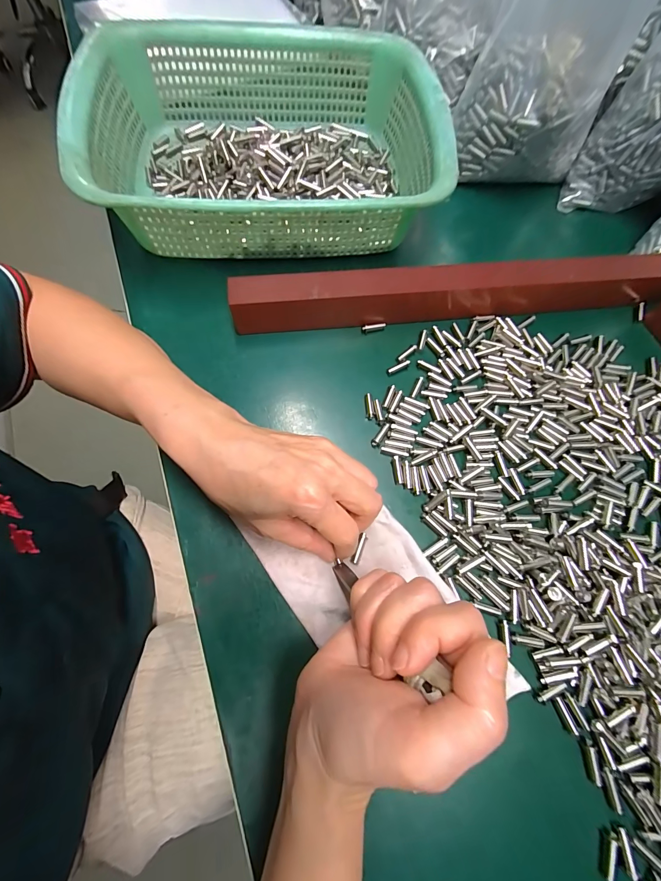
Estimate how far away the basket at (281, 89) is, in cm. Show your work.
Edge pixels: (55, 139), (457, 141)
Real span ≈ 36.1 cm
Span in pixels = √((457 − 55)² + (141 − 139)²) = 402 px
Focal length ≈ 340 px
Distance = focal length × real span ÷ span in pixels = 340 × 36.1 ÷ 402 = 30.5 cm
